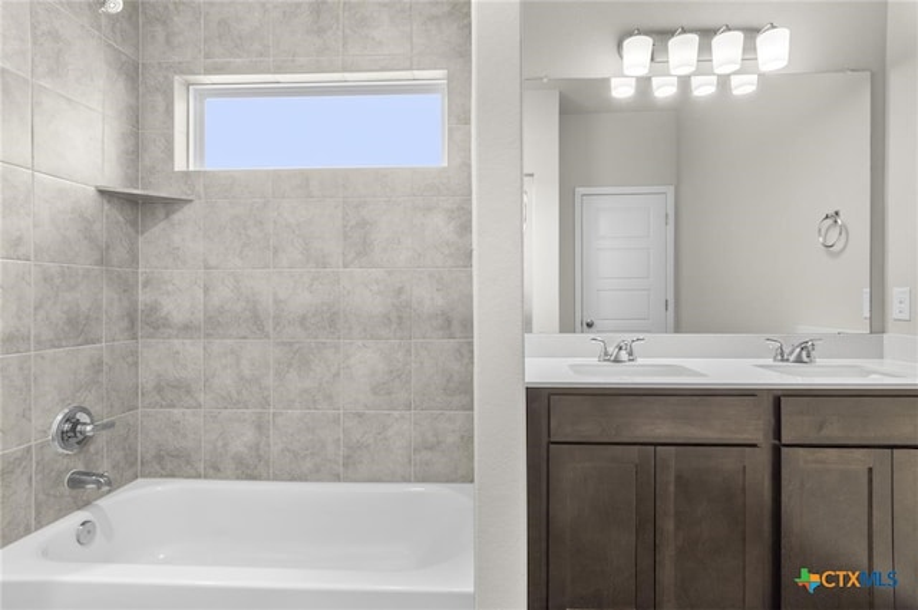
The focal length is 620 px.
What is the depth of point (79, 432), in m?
2.07
